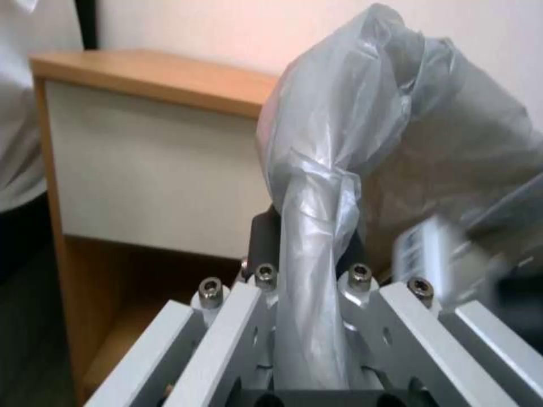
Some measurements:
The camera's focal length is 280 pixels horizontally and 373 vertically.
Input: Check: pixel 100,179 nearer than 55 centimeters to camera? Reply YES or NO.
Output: YES
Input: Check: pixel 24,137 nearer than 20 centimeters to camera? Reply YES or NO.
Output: NO
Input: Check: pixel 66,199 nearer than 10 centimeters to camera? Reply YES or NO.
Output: NO
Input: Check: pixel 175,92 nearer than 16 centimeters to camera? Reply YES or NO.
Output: NO
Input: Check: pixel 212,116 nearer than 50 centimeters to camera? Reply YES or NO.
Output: YES
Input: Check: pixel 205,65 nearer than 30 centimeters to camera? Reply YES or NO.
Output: NO
